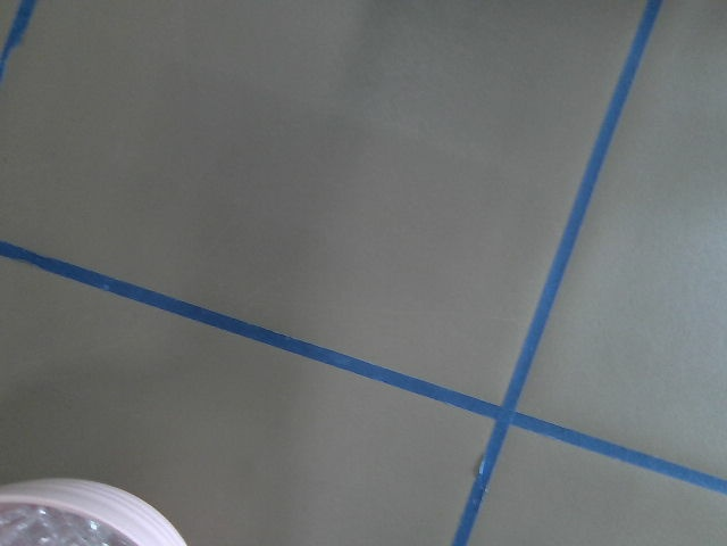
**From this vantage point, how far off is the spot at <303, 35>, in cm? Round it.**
Around 36 centimetres.

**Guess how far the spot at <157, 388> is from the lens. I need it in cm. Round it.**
Around 36 centimetres.

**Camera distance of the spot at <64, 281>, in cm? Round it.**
Around 35 centimetres.

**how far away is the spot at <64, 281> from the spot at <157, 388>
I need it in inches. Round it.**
Around 4 inches.

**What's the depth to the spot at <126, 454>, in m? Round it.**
Around 0.36 metres.

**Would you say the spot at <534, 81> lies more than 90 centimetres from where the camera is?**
No.

